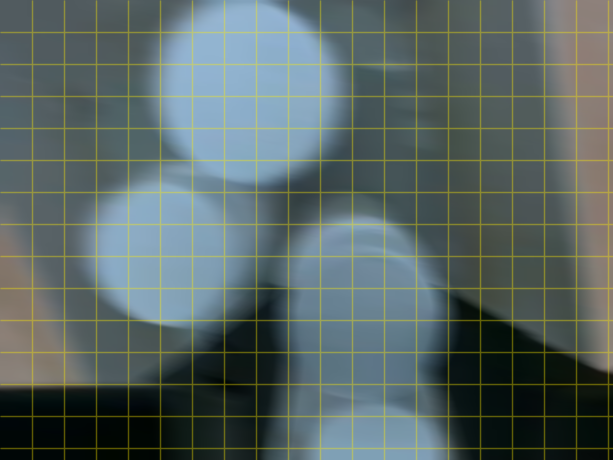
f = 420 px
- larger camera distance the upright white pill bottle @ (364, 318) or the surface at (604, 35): The surface at (604, 35).
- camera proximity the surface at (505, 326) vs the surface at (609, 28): The surface at (505, 326).
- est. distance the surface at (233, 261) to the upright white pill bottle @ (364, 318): 4.2 cm.
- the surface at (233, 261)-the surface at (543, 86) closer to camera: The surface at (233, 261).
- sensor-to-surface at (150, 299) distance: 11.7 cm.
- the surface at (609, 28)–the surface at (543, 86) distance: 4.0 cm.
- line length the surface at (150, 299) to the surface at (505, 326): 9.1 cm.
